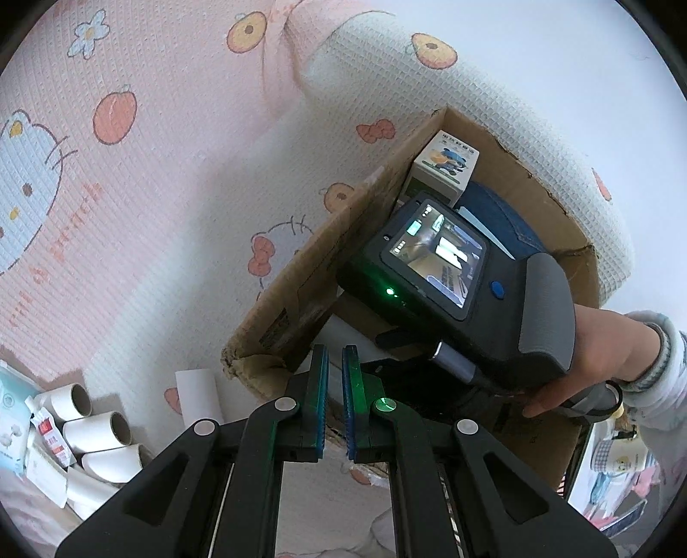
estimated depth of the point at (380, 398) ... 88 mm.
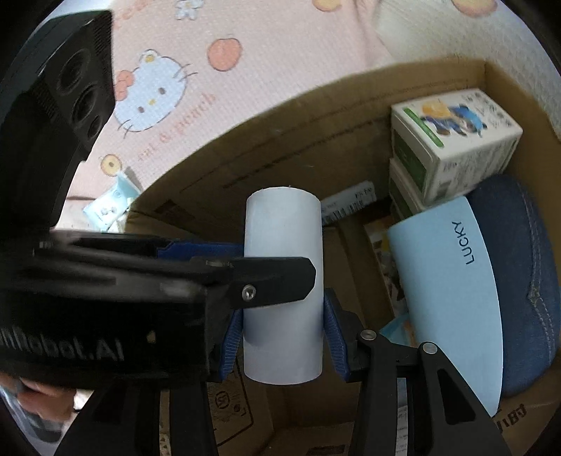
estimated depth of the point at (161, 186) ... 132 mm.
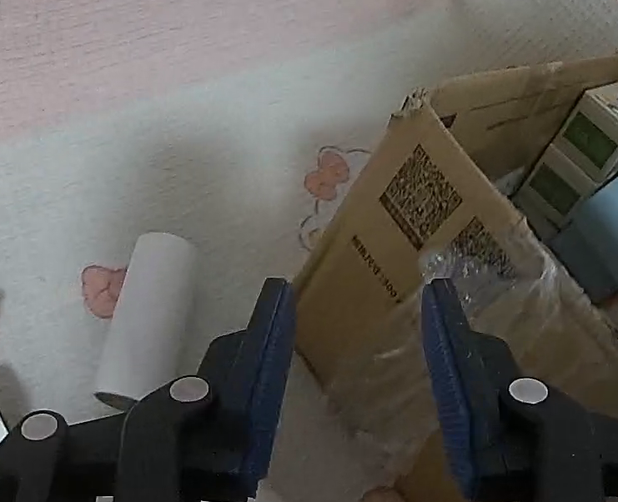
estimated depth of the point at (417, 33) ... 507 mm.
